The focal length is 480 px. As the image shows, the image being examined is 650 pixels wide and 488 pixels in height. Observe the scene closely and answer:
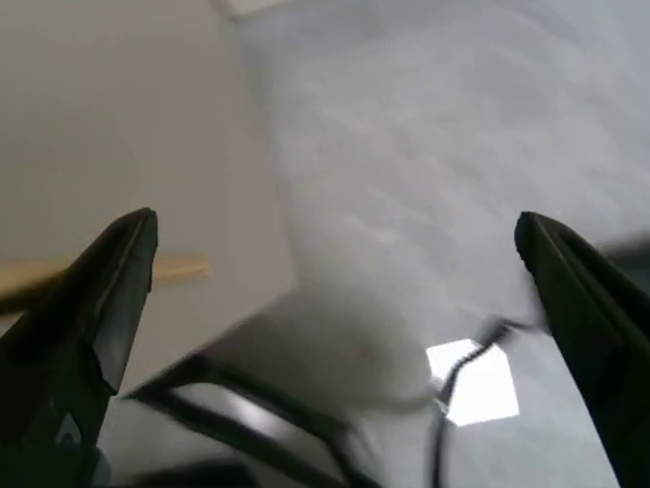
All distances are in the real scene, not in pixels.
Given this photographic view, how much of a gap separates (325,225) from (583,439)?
19.25 inches

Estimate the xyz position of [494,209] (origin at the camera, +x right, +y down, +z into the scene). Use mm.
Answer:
(252, -52, 725)

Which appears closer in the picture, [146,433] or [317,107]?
[146,433]

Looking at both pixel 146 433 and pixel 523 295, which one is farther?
pixel 523 295

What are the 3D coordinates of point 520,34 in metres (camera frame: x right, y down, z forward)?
(0.299, -0.321, 0.737)

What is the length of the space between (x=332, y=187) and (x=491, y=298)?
0.291 m

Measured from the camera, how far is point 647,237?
704 millimetres

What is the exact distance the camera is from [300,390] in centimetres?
75.2

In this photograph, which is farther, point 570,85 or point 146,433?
point 570,85

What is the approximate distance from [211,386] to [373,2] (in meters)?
0.621

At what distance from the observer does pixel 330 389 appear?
748 mm

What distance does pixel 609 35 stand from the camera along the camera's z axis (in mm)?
727

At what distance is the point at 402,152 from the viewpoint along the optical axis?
2.426 feet

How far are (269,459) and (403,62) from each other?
1.949 ft

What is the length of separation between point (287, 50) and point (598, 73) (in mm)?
473

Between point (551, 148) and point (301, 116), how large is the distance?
1.242ft

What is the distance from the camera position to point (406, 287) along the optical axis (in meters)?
0.736

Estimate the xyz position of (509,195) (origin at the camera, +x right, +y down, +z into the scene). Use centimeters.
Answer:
(27.3, -7.3, 72.3)

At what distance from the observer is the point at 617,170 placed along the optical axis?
2.334 ft

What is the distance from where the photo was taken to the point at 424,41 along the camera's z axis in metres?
0.747

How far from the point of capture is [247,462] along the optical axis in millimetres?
519
